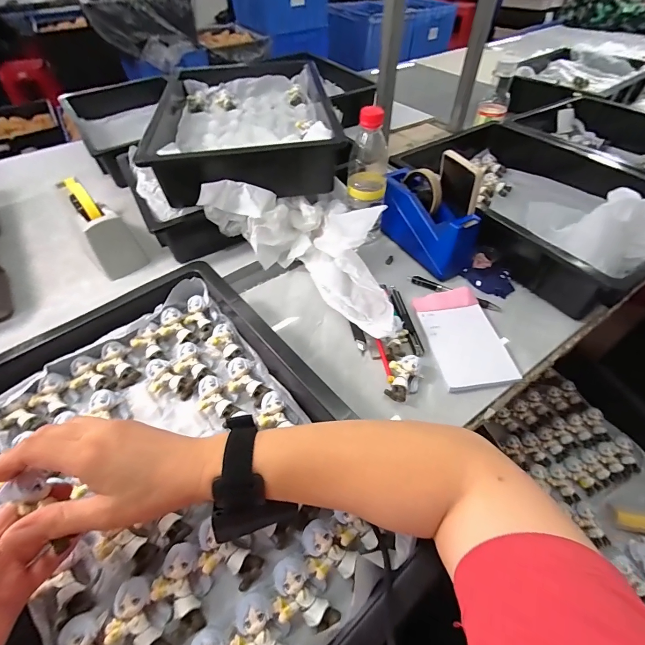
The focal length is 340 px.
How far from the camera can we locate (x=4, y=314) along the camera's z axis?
569 mm

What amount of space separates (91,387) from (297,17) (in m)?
2.411

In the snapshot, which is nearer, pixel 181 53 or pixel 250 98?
pixel 250 98

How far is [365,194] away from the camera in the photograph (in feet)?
1.811

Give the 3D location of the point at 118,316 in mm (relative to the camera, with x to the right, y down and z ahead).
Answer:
(-262, -8, 431)

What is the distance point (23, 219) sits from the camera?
0.748m

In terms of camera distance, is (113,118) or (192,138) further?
(113,118)

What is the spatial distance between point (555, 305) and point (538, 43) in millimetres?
1926

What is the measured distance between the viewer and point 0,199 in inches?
33.48

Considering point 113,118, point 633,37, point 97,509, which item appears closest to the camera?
point 97,509

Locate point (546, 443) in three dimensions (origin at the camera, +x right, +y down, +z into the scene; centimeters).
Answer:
(40.7, 21.9, 61.1)

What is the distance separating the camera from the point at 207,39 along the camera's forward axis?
206.1cm

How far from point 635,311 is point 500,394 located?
2.738ft

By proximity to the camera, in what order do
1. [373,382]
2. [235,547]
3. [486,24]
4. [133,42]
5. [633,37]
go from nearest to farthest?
[235,547] → [373,382] → [486,24] → [633,37] → [133,42]

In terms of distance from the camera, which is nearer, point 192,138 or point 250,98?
point 192,138

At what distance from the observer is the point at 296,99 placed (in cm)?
72.9

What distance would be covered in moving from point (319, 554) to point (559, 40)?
7.546ft

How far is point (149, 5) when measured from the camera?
5.251 feet

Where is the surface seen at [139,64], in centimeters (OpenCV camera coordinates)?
(-98.7, -139.3, 181.8)

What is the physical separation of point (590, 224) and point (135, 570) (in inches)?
25.44

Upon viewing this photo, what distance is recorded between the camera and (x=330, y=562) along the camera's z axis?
10.99 inches

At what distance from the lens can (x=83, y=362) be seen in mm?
418

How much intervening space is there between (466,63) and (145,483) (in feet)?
3.369
